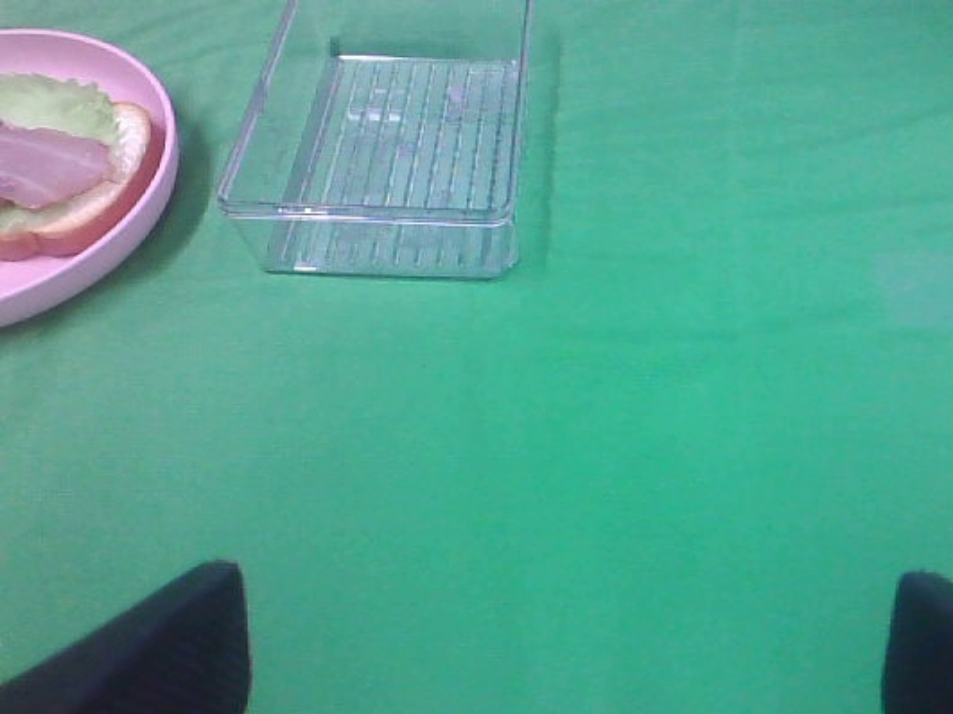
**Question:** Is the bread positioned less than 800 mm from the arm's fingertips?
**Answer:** Yes

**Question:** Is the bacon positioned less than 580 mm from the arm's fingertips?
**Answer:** Yes

